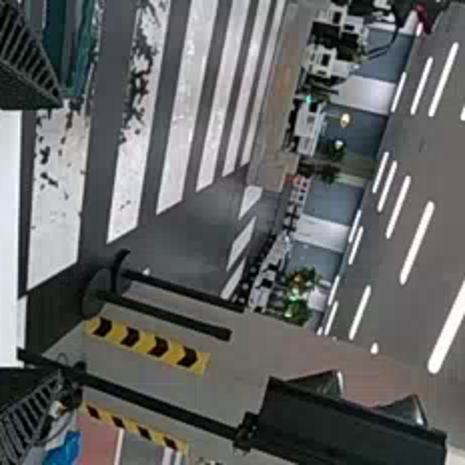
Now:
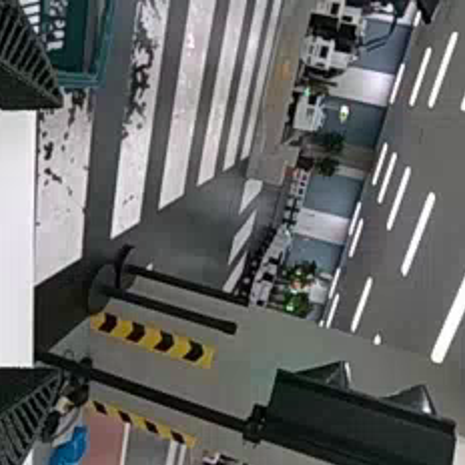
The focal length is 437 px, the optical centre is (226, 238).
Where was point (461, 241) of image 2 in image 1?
[460, 251]
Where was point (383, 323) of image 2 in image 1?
[380, 332]
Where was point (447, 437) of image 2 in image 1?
[439, 448]
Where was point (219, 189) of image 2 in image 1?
[218, 195]
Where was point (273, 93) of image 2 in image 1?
[274, 100]
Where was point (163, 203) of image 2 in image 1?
[161, 208]
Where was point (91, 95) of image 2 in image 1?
[89, 100]
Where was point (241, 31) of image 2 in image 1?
[242, 38]
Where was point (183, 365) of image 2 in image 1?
[177, 371]
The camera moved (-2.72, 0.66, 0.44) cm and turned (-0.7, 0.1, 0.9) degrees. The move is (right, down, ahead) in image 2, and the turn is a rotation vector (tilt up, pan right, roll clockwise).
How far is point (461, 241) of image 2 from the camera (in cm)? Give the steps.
Match in image 1: (460, 251)
Lens distortion: small
With the camera's turn undone = (460, 251) rotated by (0.7, -0.1, -0.9) degrees = (459, 242)
Parallax in x = 459 − 461 = -2 px, too small to triangulate
Depth ≈ 447.1 cm
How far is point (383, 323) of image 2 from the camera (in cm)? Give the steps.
Match in image 1: (380, 332)
Lens distortion: small
With the camera's turn undone = (380, 332) rotated by (0.7, -0.1, -0.9) degrees = (380, 324)
Parallax in x = 380 − 383 = -3 px, too small to triangulate
Depth ≈ 657.6 cm
